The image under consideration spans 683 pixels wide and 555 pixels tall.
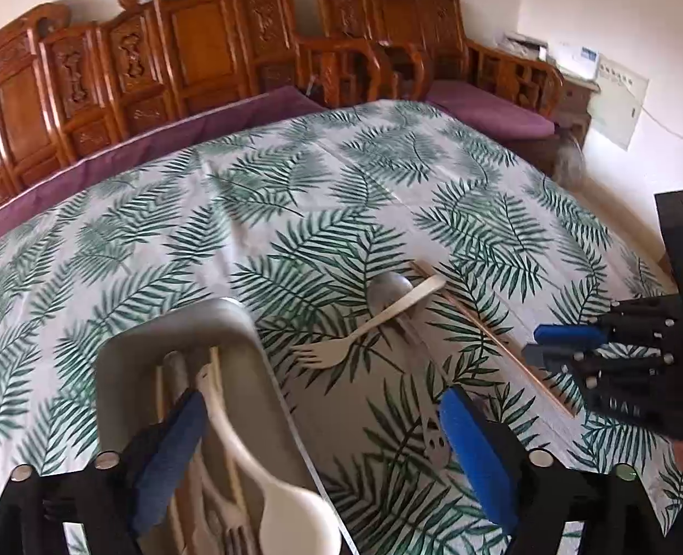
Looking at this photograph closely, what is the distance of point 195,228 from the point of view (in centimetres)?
36.4

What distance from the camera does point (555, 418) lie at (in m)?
0.21

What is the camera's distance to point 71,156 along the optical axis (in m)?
0.85

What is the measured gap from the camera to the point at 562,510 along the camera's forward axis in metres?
0.05

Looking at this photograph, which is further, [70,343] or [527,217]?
[527,217]

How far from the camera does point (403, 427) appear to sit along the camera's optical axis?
215mm

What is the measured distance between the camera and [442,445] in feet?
0.67

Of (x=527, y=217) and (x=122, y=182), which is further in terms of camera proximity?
(x=122, y=182)

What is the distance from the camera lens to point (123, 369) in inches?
8.09

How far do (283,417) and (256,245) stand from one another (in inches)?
7.40

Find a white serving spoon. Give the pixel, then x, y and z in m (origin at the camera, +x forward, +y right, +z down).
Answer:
(292, 519), at (0.156, -0.027, 0.139)

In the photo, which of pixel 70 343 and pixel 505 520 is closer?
pixel 505 520

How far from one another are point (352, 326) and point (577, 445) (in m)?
0.22

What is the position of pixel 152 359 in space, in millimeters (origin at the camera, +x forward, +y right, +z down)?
(225, -146, 62)

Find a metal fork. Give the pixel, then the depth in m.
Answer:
(232,547), 0.152 m

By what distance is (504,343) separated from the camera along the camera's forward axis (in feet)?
0.86

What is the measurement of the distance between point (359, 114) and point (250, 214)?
0.37 metres

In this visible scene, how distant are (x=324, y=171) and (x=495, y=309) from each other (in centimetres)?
28.6

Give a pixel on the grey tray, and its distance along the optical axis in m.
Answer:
(117, 366), 0.199 m

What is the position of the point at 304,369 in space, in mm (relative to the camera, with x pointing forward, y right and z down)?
(246, -27, 69)
